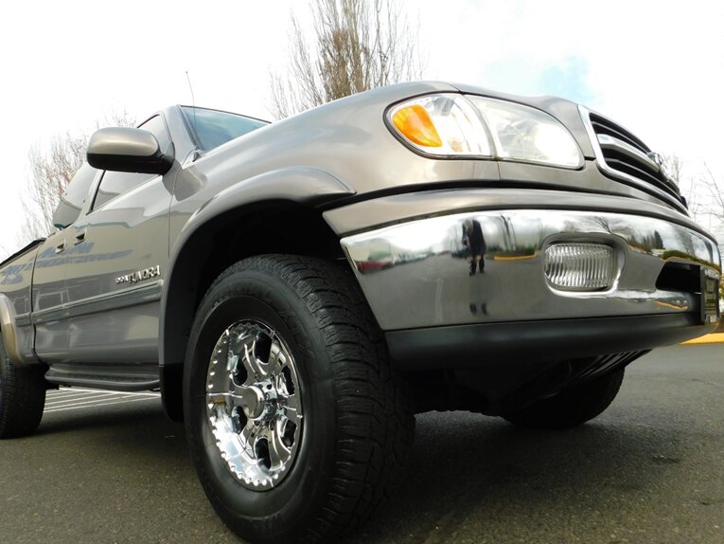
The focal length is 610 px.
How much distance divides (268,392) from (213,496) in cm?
36

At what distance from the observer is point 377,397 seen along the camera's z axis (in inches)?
59.8

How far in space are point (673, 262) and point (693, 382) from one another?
3631 millimetres

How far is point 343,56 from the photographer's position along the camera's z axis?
14.7 metres

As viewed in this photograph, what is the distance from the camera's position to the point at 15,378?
383 centimetres

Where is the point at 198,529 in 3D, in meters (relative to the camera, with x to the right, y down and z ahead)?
(-0.51, 0.80, 1.89)

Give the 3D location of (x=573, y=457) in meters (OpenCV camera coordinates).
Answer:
(0.86, 0.76, 2.49)

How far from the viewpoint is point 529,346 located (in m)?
1.46

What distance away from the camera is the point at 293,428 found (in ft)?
5.82

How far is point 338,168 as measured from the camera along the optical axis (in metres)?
1.66

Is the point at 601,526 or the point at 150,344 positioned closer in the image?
the point at 601,526

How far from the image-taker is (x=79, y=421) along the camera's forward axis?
15.1 feet

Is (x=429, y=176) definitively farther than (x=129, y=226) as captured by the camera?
No

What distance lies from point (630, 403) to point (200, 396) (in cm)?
301

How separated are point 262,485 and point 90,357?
1.64m

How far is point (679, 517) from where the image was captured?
1739 mm

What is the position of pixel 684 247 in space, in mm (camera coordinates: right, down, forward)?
(935, -70, 1768)

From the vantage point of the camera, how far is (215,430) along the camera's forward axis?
1.89 m

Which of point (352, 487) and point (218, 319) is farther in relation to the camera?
point (218, 319)

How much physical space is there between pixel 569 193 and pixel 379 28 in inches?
568

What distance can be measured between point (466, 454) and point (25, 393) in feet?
9.31

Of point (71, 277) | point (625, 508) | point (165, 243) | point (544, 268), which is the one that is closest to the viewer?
point (544, 268)

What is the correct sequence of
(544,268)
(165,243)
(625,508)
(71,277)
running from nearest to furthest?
(544,268) < (625,508) < (165,243) < (71,277)
